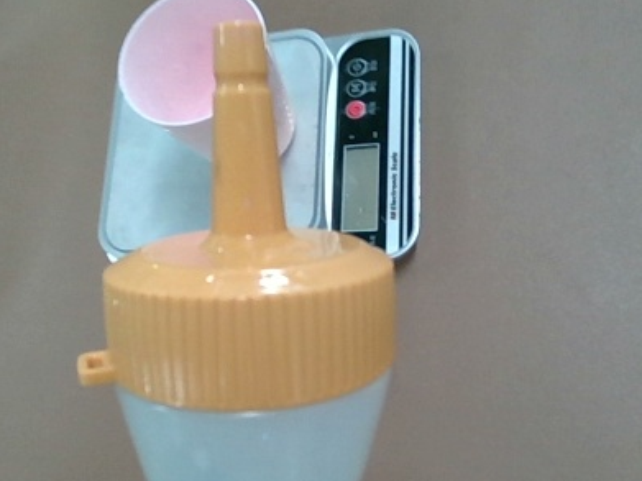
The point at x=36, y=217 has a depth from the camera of 0.464 m.
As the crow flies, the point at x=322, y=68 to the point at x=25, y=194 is 0.245 m.
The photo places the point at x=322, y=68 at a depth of 0.393 m.
